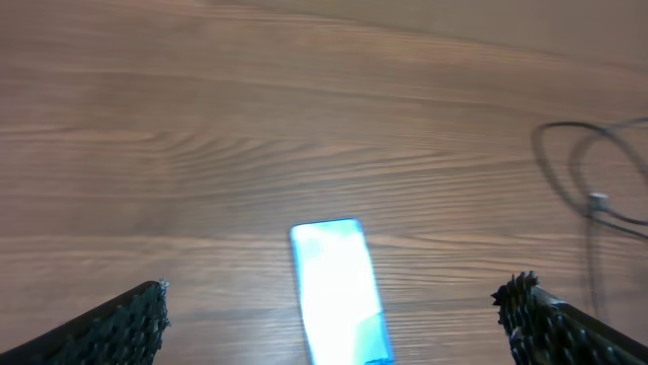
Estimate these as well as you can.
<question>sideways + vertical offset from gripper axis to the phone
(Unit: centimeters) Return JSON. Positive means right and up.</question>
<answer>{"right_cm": 2, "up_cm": -18}</answer>
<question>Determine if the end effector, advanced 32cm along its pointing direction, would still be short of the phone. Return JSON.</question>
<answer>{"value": false}</answer>
